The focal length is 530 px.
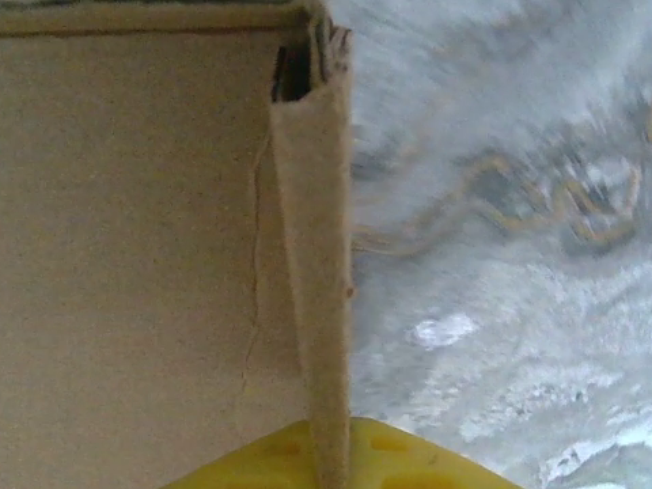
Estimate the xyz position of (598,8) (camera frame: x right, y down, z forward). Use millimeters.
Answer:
(59, -51, 114)

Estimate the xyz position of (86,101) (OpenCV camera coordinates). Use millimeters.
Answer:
(-46, -28, 103)

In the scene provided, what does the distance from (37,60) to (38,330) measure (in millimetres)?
58

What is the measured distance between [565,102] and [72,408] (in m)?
0.136

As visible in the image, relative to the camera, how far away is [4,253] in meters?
0.111

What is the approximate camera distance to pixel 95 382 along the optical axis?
0.124m

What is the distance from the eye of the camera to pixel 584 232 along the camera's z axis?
13.1 centimetres

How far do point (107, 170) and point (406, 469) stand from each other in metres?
0.079

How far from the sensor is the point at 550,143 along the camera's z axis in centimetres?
12.3

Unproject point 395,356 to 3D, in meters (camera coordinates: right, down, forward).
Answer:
(0.018, 0.029, 0.135)

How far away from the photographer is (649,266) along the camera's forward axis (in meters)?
0.137

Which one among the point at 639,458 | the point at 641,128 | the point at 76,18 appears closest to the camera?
the point at 76,18

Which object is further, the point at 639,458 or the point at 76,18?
the point at 639,458

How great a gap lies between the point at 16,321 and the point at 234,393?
5.1cm

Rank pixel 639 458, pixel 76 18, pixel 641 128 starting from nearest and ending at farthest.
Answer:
pixel 76 18 → pixel 641 128 → pixel 639 458

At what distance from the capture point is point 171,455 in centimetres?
13.4

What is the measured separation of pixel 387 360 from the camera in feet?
0.444

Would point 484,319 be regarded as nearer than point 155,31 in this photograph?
No

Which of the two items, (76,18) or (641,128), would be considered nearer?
(76,18)

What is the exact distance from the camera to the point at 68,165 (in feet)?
0.347

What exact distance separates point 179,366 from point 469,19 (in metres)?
0.100

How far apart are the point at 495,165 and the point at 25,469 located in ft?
0.452

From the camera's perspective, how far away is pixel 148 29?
0.332 ft
